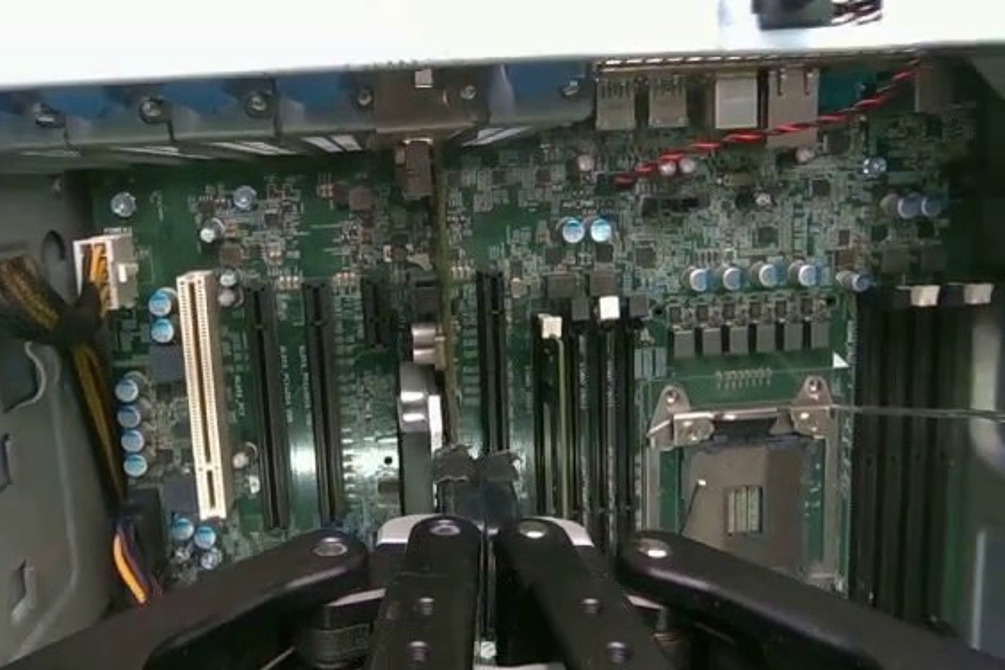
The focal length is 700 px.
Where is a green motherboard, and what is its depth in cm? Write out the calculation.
Position in the image: (638, 341)
Edges: (138, 408), (855, 342)
Span in pixels = sqrt((855 - 138)^2 + (408 - 342)^2) = 720 px
Actual span: about 26.7 cm
Depth = focal length * actual span / span in pixels = 700 * 26.7 / 720 = 26.0 cm
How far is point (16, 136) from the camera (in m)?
0.134
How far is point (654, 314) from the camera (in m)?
0.258
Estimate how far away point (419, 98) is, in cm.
13.6
